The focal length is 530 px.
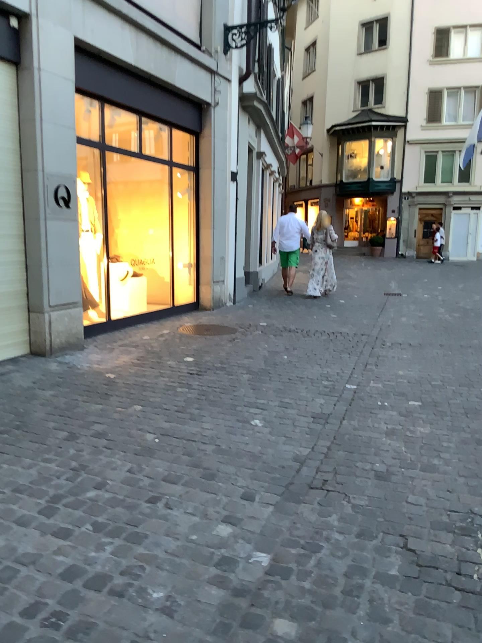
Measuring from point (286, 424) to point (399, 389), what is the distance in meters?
1.26

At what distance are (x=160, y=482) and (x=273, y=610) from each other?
1.07 metres

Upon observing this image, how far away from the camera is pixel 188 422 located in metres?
3.70

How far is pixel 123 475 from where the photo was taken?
2.88m

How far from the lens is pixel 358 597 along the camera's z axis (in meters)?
1.95

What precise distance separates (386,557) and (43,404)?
8.85 ft

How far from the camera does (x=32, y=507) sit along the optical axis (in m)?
2.51

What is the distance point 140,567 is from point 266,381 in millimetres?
2670

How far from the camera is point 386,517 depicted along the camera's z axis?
8.13 ft

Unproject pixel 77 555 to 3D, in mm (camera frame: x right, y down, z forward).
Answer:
(-661, 981, 2174)

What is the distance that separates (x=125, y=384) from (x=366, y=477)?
7.48ft

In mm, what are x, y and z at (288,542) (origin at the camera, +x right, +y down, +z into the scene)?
(211, 985, 2303)

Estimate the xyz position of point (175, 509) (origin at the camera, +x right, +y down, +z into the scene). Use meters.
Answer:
(-0.31, 0.93, 2.55)

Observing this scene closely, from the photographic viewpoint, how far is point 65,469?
291 cm

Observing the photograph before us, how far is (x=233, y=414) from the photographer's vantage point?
3.88m

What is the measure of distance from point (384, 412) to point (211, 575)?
2205mm

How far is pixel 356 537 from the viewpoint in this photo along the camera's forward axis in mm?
2322

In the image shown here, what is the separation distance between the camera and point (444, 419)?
3752 millimetres
